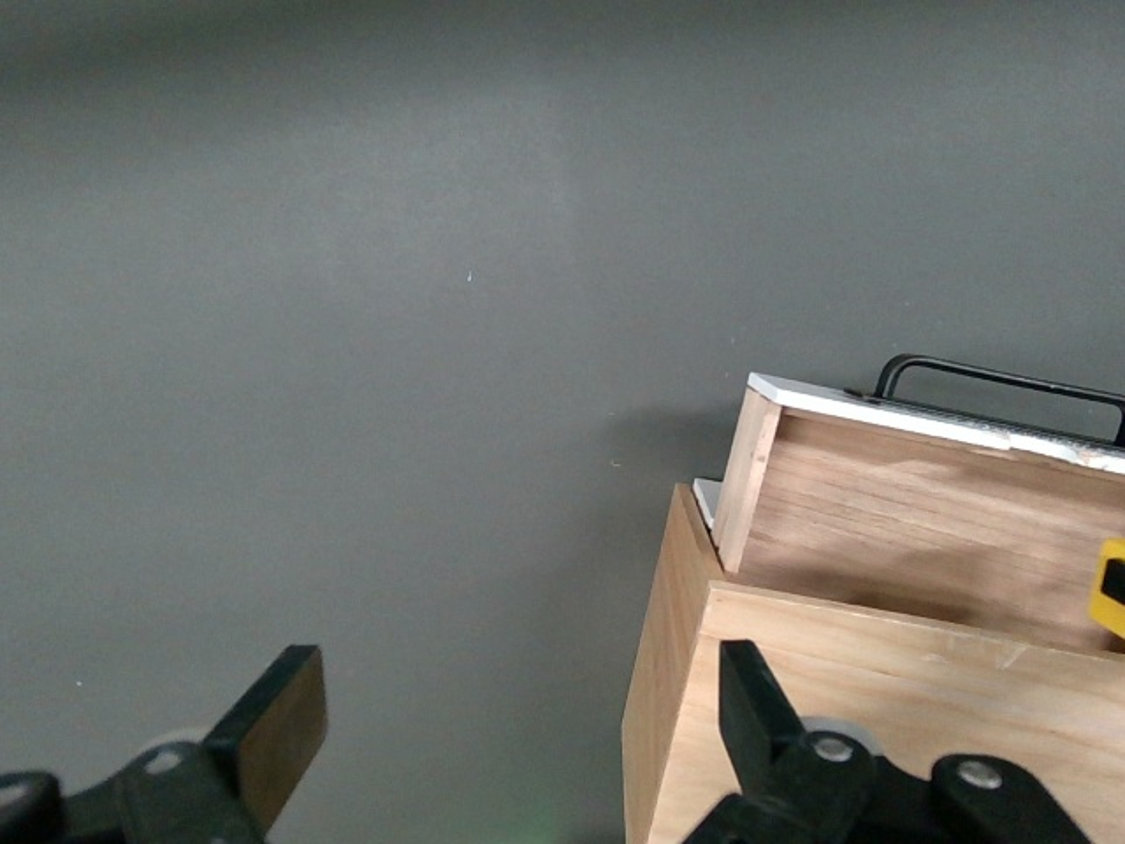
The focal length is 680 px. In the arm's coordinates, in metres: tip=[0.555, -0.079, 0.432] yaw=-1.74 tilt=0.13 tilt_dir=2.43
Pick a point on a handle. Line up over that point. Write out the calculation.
Handle: at (888, 378)
Going straight down, the gripper lands at: (590, 400)
Error right in the picture ≈ 0.223 m
Error up in the picture ≈ 0.026 m
Picture right, in the arm's axes = (cos(yaw), sin(yaw)) = (cos(-1.74), sin(-1.74)) = (-0.168, -0.986)
Picture up, in the arm's axes = (-sin(yaw), cos(yaw)) = (0.986, -0.168)
Move = error right × picture right + error up × picture up = 0.223 × (-0.168, -0.986) + 0.026 × (0.986, -0.168) = (-0.012, -0.224) m
New position = tip + move = (0.555, -0.079) + (-0.012, -0.224) = (0.543, -0.303) m
Distance to move = √((-0.012)² + (-0.224)²) = 0.224 m
Lined up already (within 0.02 m)? 0.224 ≥ 0.02, so no
